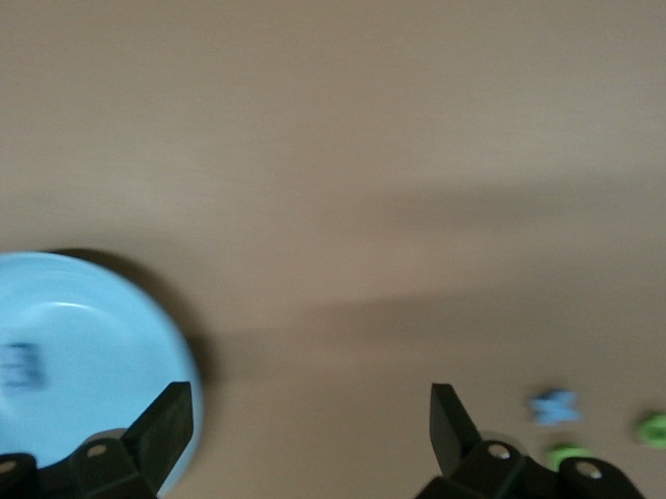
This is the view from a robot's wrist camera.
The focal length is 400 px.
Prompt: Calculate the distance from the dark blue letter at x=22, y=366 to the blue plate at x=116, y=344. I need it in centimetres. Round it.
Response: I'd say 6 centimetres.

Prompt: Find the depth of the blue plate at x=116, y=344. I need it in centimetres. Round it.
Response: 28 centimetres from the camera.

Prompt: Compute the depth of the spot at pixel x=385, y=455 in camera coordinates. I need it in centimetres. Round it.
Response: Around 30 centimetres.

